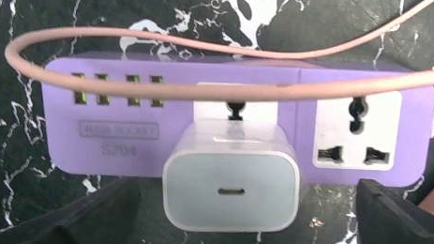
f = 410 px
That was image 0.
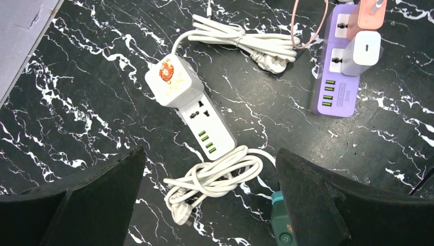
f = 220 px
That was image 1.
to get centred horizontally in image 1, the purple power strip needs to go left.
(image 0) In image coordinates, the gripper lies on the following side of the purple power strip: right.
